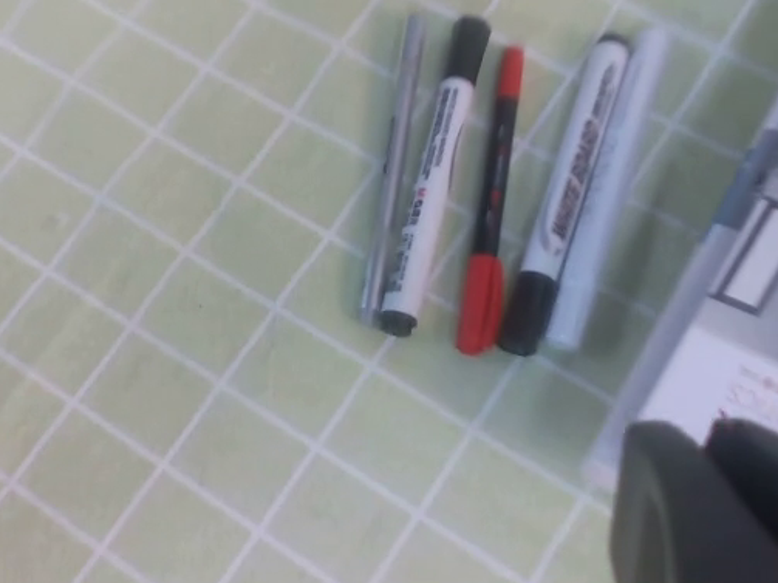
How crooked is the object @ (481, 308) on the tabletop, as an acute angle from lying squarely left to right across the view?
Approximately 80°.
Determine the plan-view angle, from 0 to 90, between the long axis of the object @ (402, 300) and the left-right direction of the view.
Approximately 76°.
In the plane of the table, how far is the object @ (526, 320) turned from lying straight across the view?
Approximately 72°.
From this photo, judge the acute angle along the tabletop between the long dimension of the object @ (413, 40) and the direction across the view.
Approximately 82°.
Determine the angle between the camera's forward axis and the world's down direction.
Approximately 21°.
